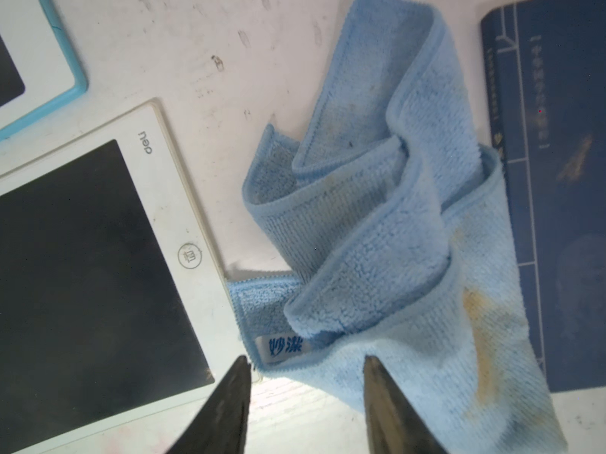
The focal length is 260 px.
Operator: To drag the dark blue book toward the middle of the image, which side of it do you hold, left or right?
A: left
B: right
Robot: A: left
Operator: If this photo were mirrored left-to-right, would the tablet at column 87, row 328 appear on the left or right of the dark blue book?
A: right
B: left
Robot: A: right
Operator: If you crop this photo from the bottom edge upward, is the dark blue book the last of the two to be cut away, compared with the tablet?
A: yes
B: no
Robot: A: yes
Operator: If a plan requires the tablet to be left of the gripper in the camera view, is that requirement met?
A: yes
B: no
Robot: A: yes
